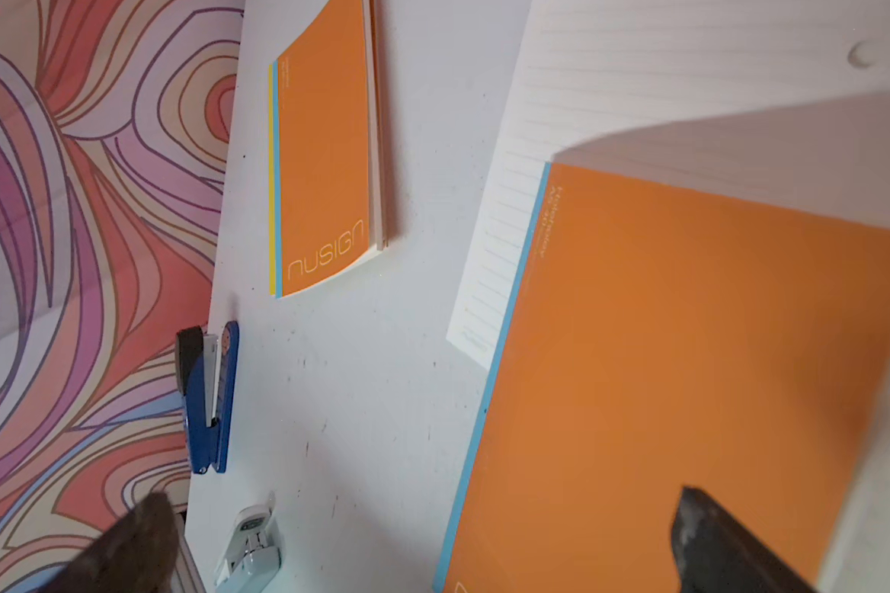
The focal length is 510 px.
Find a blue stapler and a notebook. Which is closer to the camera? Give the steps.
Blue stapler: at (205, 354), depth ≈ 55.8 cm
Notebook: at (327, 224), depth ≈ 38.4 cm
Comparison: 38.4 < 55.8
Answer: notebook
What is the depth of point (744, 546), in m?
0.077
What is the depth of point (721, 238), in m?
0.176
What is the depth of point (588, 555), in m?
0.203
